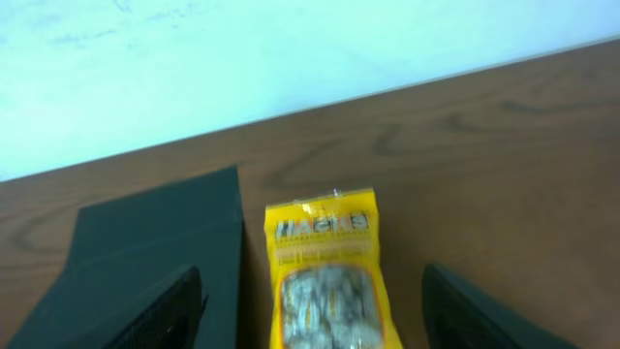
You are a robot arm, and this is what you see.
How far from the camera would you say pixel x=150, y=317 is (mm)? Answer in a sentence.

Along the camera's viewing axis, pixel x=150, y=317 is 70mm out.

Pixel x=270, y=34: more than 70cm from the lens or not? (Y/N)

N

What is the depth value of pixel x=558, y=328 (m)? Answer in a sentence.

The distance between the lens and pixel x=558, y=328 is 0.244m.

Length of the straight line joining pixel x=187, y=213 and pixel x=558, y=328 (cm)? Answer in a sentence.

The distance of pixel x=187, y=213 from pixel x=558, y=328 is about 35.9cm.

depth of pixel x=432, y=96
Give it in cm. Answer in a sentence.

Seen from the camera, pixel x=432, y=96 lies at a depth of 41.3cm.

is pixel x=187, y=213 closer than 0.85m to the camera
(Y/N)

Y

